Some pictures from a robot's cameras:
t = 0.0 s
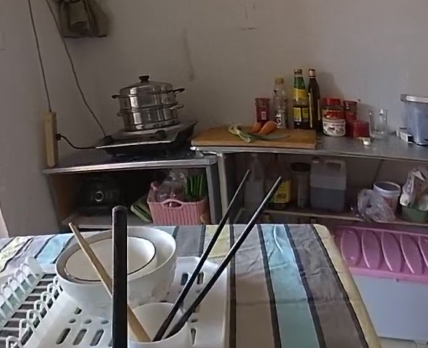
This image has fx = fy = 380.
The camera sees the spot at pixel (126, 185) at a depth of 161 centimeters.
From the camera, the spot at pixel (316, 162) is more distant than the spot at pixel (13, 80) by 25 centimeters.
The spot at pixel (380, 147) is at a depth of 129 centimeters.
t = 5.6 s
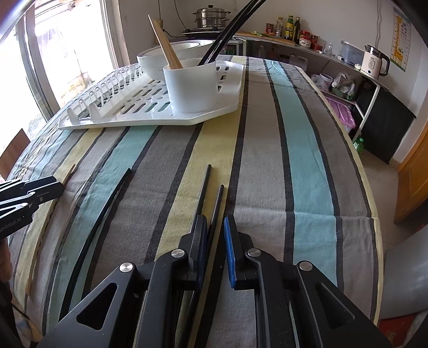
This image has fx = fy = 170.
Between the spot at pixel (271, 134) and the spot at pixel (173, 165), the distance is 12 centimeters.
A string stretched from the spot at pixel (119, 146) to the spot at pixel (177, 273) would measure 18 centimeters.
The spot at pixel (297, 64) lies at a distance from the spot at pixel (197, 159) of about 143 centimeters.
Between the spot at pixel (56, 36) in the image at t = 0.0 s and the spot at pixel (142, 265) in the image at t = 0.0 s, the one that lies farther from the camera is the spot at pixel (56, 36) in the image at t = 0.0 s.
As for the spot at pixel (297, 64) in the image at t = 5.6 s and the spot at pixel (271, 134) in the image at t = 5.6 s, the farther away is the spot at pixel (297, 64) in the image at t = 5.6 s.
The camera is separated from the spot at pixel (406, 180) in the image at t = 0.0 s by 147 centimeters.
